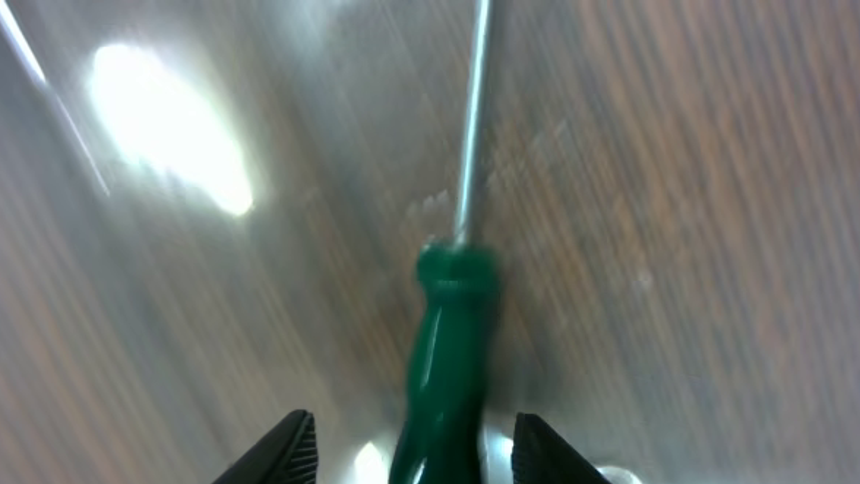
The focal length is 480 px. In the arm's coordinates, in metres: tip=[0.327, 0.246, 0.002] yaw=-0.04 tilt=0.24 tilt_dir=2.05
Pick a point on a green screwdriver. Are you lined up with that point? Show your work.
Green screwdriver: at (435, 481)
Where the gripper would land: (415, 430)
Gap right in the image: about 0.003 m
Gap up in the image: about -0.010 m
Image right, in the arm's axes = (cos(yaw), sin(yaw)) = (cos(-0.04), sin(-0.04)) = (0.999, -0.040)
Image up, in the arm's axes = (-sin(yaw), cos(yaw)) = (0.040, 0.999)
Move = gap right * image right + gap up * image up = 0.003 * (0.999, -0.040) + (-0.010) * (0.040, 0.999) = (0.003, -0.010) m
New position = tip + move = (0.327, 0.246) + (0.003, -0.010) = (0.330, 0.236) m
Length of the move = sqrt(0.003^2 + (-0.010)^2) = 0.010 m
Lined up (within 0.02 m)? 0.010 < 0.02, so yes
